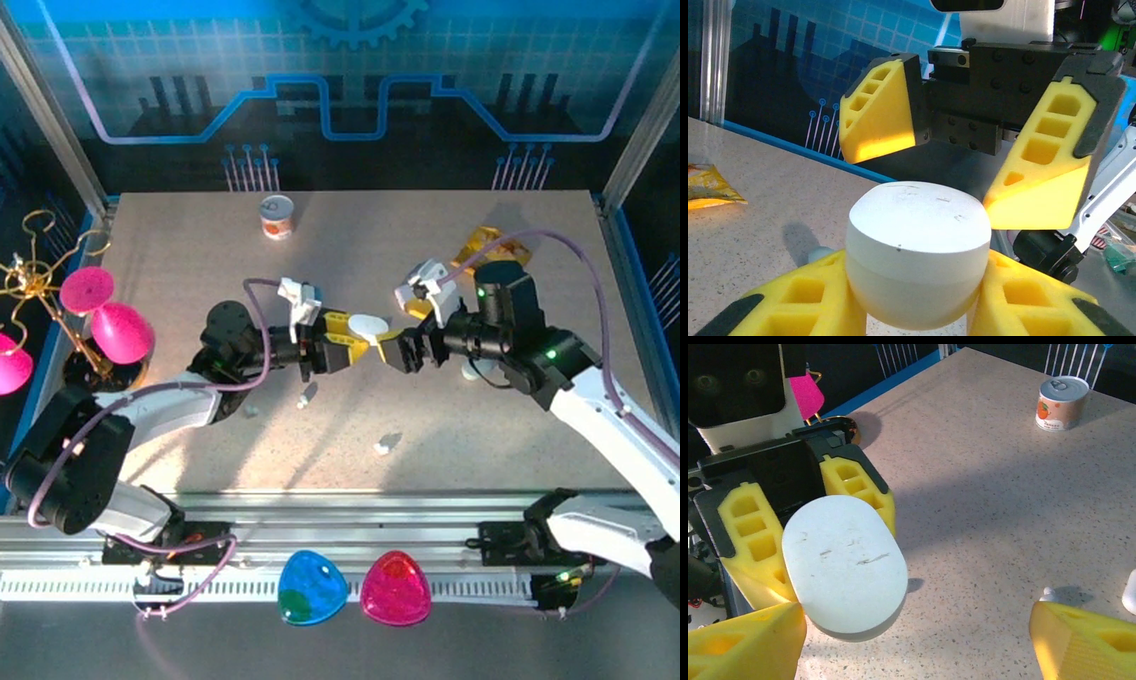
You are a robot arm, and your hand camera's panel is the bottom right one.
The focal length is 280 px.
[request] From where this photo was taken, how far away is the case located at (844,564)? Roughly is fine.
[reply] 10 cm
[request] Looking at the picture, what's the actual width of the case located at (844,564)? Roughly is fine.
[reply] 4 cm
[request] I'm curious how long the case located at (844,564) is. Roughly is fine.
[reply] 6 cm
